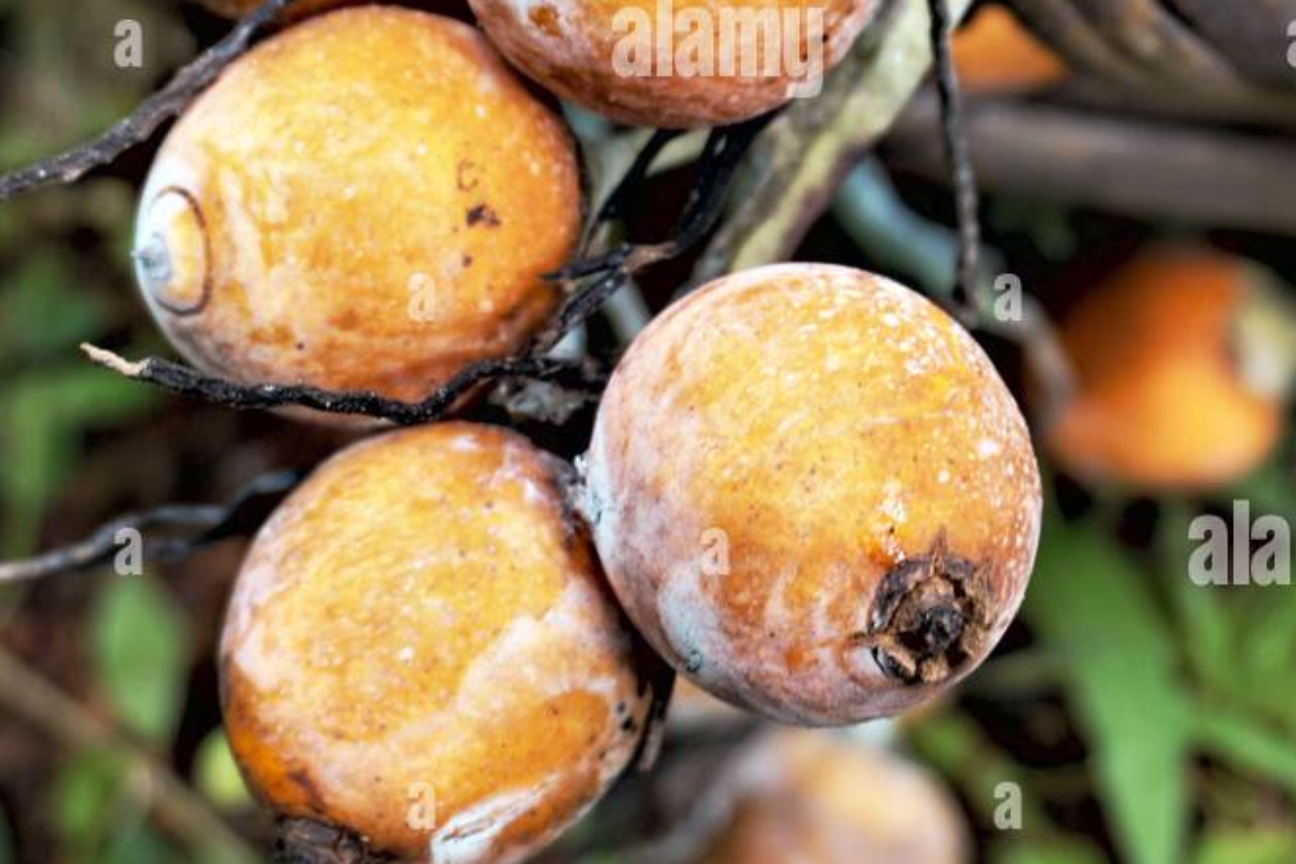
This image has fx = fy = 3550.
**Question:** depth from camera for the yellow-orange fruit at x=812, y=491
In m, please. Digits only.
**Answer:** 0.322

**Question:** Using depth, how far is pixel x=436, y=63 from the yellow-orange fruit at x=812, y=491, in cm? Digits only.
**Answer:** 6.4

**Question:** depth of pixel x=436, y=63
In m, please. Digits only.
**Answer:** 0.357

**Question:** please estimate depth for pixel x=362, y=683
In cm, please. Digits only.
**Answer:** 33.6

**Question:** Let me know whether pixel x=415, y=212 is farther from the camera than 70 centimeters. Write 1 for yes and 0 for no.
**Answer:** 0

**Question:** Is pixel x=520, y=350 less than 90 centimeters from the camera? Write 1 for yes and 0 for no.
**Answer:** 1

